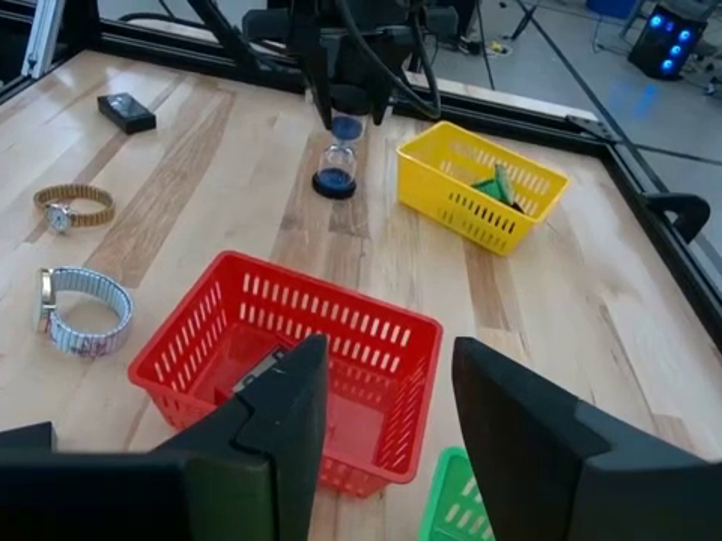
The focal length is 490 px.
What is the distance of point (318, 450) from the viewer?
9.0 cm

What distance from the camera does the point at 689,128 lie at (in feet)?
11.21

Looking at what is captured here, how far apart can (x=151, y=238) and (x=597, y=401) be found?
371 millimetres

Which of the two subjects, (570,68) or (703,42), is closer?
(570,68)

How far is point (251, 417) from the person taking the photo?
0.07 metres

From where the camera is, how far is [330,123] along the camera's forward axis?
444 millimetres

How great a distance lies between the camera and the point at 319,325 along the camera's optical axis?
1.084 ft

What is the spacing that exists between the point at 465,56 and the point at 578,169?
323.6 cm

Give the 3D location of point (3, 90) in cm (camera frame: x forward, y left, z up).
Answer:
(51.5, 38.7, 19.5)

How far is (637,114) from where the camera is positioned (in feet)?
11.22

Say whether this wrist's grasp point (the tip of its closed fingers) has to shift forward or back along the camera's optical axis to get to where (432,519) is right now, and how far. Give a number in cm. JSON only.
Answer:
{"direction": "forward", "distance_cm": 11.8}

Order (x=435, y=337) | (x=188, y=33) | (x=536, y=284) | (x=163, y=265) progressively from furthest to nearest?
(x=188, y=33) → (x=536, y=284) → (x=163, y=265) → (x=435, y=337)

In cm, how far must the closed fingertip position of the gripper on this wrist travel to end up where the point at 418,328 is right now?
20.5

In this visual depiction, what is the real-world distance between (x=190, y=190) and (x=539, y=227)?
361mm

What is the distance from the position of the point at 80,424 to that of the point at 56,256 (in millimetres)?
150

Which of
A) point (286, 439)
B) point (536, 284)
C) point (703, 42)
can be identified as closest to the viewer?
point (286, 439)

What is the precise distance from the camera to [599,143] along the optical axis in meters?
0.69

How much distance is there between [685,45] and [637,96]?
61.5cm

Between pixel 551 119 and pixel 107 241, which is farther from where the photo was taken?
pixel 551 119

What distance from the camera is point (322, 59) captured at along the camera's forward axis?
40.4 cm

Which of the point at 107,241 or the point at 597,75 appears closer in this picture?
the point at 107,241

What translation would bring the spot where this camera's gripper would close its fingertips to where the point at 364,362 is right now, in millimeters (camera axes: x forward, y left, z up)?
(229, 5, -44)

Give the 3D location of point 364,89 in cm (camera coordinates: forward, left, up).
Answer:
(44.3, -0.3, 16.4)

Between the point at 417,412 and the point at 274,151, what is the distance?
1.203ft

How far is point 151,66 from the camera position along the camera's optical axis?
0.64 meters

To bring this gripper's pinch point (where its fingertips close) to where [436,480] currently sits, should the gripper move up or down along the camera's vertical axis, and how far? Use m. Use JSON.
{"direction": "down", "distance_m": 0.082}

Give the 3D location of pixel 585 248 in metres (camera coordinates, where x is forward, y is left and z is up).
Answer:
(0.518, -0.235, 0.023)
